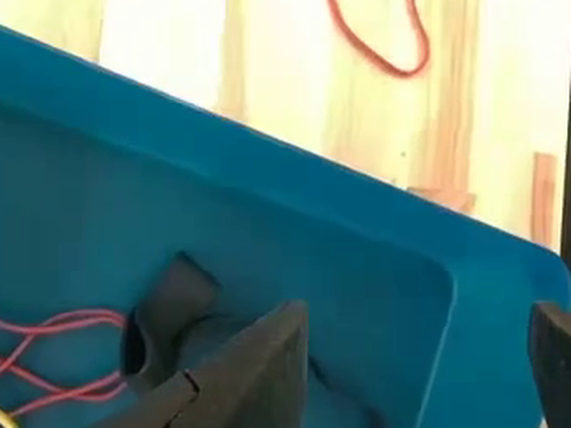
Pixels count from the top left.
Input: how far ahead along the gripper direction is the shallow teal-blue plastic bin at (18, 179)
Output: 93 mm
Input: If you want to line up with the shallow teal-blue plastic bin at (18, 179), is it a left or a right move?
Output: Left
